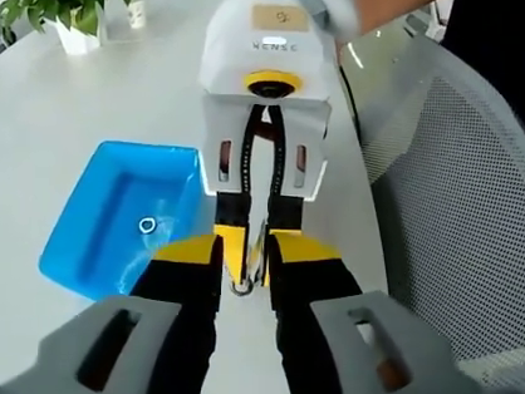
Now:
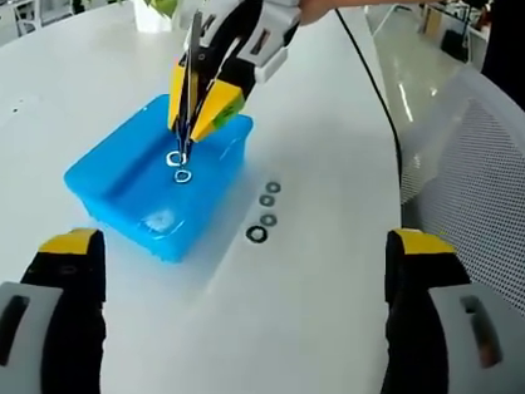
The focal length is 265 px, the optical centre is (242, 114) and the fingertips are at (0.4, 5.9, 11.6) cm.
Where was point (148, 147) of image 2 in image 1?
[104, 204]
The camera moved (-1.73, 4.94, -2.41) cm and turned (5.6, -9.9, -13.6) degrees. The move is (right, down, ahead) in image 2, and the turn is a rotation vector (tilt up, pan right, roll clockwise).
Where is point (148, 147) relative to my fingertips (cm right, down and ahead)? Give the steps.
In image 1: (104, 204)
Lens distortion: too large to triangulate
Depth ≈ 29.6 cm
Right of the camera ≈ -11.0 cm
Down from the camera ≈ 3.8 cm
Offset = (right, down, depth) - fingertips = (-11.0, 3.8, 29.6) - (0.4, 5.9, 11.6) = (-11.4, -2.1, 18.0) cm
Between the fingers? no
